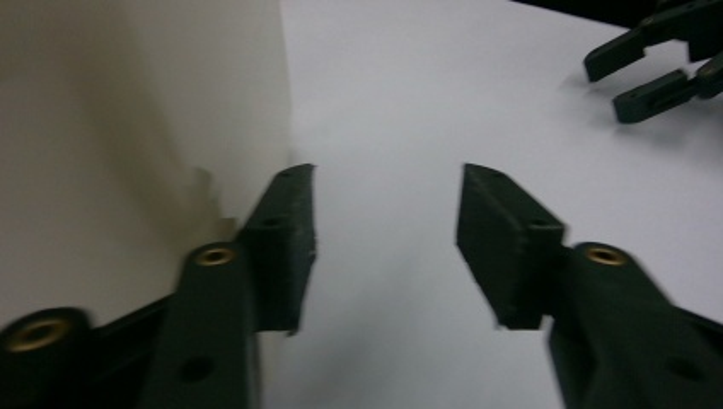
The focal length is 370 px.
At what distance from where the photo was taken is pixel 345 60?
12.87 inches

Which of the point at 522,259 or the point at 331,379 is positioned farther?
the point at 331,379

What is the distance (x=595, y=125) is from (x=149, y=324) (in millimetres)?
313

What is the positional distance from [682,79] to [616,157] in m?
0.058

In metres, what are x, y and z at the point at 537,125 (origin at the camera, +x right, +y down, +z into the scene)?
(0.132, -0.060, 0.276)

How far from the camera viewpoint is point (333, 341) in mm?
156

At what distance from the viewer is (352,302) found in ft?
0.552

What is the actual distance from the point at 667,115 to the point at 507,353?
0.862 feet

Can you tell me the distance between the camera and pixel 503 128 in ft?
0.886

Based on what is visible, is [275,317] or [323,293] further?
[323,293]

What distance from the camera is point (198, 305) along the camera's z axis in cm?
6.2

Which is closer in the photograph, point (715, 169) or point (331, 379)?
point (331, 379)

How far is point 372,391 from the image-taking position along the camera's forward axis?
14.3 cm

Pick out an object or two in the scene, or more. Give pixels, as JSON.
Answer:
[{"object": "box wall", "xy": [128, 128]}]

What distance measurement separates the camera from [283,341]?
15.5 centimetres

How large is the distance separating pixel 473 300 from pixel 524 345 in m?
0.028

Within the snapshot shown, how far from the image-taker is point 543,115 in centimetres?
28.7

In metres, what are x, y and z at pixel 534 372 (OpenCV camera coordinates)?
(0.071, 0.069, 0.151)
